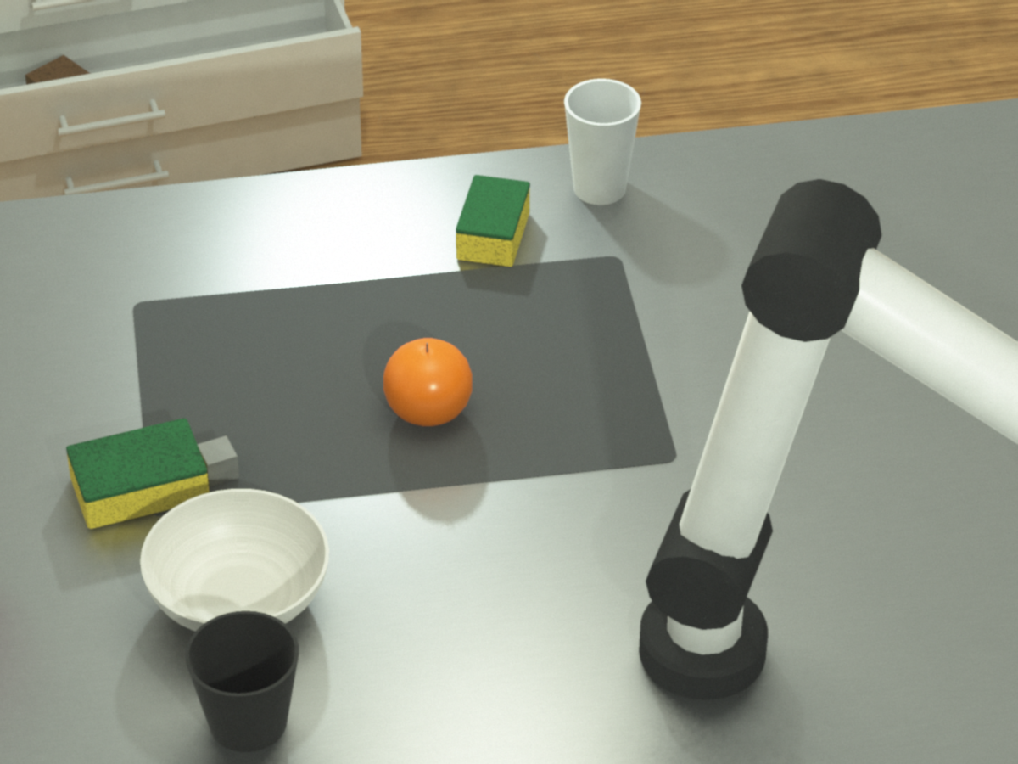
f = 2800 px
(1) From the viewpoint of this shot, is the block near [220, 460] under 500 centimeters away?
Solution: yes
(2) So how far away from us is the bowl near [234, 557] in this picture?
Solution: 241 centimeters
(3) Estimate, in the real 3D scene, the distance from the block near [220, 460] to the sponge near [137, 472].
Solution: 7 centimeters
